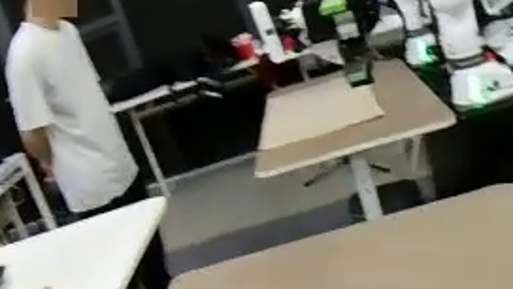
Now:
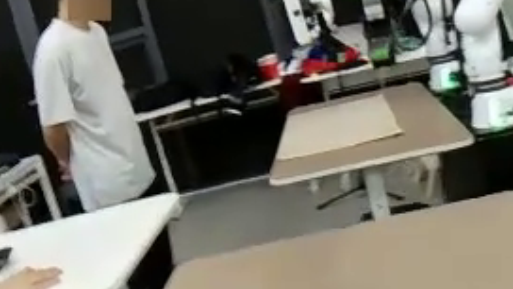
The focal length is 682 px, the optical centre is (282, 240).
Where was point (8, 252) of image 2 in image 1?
[1, 270]
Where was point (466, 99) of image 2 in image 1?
[445, 74]
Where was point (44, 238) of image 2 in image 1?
[36, 253]
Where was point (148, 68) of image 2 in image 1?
[122, 57]
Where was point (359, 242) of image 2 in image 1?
[350, 249]
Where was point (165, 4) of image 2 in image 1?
out of view
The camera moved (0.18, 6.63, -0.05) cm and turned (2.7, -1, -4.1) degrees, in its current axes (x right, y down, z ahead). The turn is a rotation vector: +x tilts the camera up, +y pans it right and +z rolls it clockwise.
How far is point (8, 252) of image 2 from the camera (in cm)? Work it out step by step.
In image 1: (1, 270)
Lens distortion: too large to triangulate
Depth by eye ~ 143.4 cm
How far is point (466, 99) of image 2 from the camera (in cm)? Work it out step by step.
In image 1: (445, 74)
Lens distortion: too large to triangulate
Depth by eye ~ 234.6 cm
